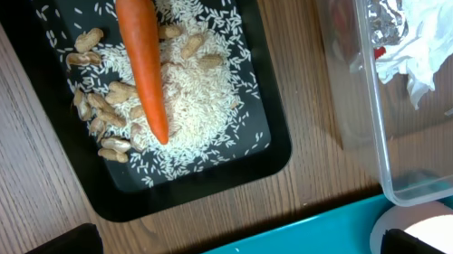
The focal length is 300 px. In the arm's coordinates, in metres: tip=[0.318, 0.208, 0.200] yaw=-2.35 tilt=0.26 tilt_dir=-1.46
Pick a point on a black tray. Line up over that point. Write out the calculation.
Black tray: at (123, 202)
Spot straight below the gripper: (207, 119)
Offset right in the image ≈ -0.084 m
Offset up in the image ≈ -0.082 m
Image right, in the arm's axes = (cos(yaw), sin(yaw)) = (cos(-2.35), sin(-2.35)) = (-0.703, -0.711)
Image up, in the arm's axes = (-sin(yaw), cos(yaw)) = (0.711, -0.703)
Move = offset right × image right + offset up × image up = -0.084 × (-0.703, -0.711) + (-0.082) × (0.711, -0.703) = (0.001, 0.117) m
Target = tip + move = (0.318, 0.208) + (0.001, 0.117) = (0.319, 0.325) m
Length of the move = √(0.001² + 0.117²) = 0.117 m
Lined up already (within 0.02 m)? 0.117 ≥ 0.02, so no
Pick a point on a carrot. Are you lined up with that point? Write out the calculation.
Carrot: at (135, 7)
Spot straight below the gripper: (207, 119)
Offset right in the image ≈ -0.056 m
Offset up in the image ≈ 0.095 m
Image right, in the arm's axes = (cos(yaw), sin(yaw)) = (cos(-2.35), sin(-2.35)) = (-0.703, -0.711)
Image up, in the arm's axes = (-sin(yaw), cos(yaw)) = (0.711, -0.703)
Move = offset right × image right + offset up × image up = -0.056 × (-0.703, -0.711) + 0.095 × (0.711, -0.703) = (0.107, -0.027) m
Target = tip + move = (0.318, 0.208) + (0.107, -0.027) = (0.425, 0.181) m
Length of the move = √(0.107² + (-0.027)²) = 0.110 m
Lined up (within 0.02 m)? 0.110 ≥ 0.02, so no
